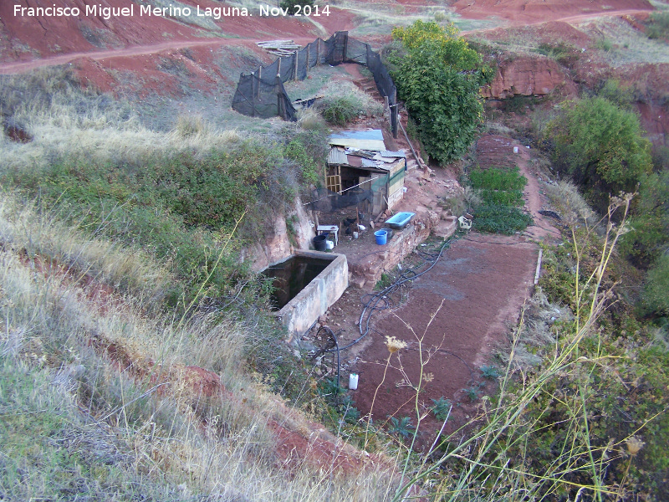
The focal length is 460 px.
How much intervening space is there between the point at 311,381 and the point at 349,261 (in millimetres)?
4827

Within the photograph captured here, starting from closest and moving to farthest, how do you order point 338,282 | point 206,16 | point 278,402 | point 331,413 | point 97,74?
1. point 278,402
2. point 331,413
3. point 338,282
4. point 97,74
5. point 206,16

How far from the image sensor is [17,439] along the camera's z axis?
2.28 meters

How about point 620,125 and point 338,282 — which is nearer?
point 338,282

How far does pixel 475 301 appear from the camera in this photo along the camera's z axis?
10.6m

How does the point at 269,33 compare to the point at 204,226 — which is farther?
the point at 269,33

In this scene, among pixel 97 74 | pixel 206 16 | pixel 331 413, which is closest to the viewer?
pixel 331 413

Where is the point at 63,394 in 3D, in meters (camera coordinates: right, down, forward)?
(-1.61, 0.85, 2.73)

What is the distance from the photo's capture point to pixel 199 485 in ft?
8.16

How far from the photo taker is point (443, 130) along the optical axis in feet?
60.4

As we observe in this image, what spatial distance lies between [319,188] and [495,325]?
549cm

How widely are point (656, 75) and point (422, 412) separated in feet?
105

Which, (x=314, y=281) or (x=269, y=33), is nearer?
(x=314, y=281)

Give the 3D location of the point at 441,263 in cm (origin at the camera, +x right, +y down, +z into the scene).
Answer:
(295, 33, 1262)

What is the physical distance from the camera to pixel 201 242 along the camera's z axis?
6.94 meters

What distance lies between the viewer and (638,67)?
2952 centimetres

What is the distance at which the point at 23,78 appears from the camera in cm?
1269

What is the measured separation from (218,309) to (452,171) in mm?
15484

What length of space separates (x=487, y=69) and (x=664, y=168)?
10267 millimetres

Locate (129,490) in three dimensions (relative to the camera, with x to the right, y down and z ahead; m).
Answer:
(-1.02, 1.19, 2.29)

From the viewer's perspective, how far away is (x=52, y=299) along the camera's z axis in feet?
12.4

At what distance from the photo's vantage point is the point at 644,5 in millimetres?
42844

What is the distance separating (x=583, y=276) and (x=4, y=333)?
13.0 m
